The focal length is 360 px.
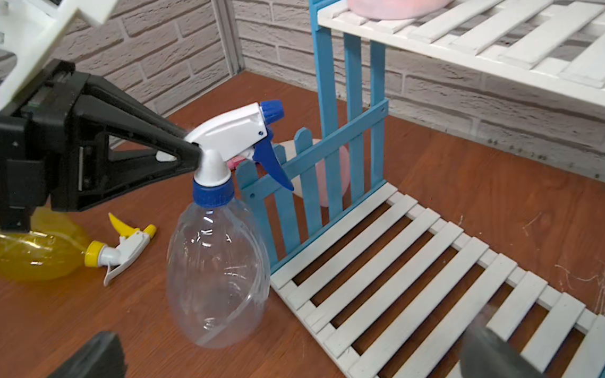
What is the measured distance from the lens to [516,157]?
55.9 cm

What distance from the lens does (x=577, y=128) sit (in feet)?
1.702

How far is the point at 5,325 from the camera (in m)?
0.457

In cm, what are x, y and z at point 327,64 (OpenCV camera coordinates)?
(2.5, -11.9, 35.2)

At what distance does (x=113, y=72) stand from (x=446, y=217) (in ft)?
2.253

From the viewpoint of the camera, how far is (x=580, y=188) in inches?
19.75

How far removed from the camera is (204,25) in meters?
0.843

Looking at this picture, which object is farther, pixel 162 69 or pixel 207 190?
pixel 162 69

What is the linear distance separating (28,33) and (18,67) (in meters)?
0.018

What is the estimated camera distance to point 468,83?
58.4 centimetres

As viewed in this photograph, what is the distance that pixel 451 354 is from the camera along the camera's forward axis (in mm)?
371

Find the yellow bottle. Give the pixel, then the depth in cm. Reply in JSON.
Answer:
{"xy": [34, 247], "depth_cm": 46.0}

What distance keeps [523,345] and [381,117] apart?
26.3cm

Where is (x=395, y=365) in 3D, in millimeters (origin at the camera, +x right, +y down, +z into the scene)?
(90, 158, 371)

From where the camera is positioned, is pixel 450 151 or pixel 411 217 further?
pixel 450 151

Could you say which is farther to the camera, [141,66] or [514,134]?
[141,66]

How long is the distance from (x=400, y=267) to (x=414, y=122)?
1.132 feet

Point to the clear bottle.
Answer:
(216, 275)

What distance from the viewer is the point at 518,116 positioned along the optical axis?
56.2 centimetres
